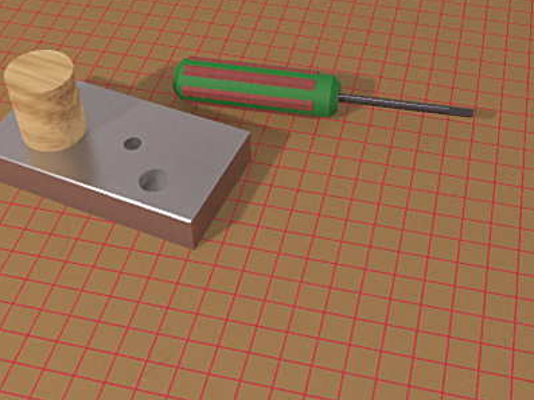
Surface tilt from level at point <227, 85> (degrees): 53
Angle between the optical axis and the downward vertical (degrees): 41
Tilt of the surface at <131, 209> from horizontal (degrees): 89
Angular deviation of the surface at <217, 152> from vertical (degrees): 90
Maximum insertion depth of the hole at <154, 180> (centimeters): 0.6
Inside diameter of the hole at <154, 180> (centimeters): 1.2
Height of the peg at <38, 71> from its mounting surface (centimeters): 3.0
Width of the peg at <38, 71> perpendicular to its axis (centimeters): 2.5
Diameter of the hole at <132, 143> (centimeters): 0.7
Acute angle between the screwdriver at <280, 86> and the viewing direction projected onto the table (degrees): 77
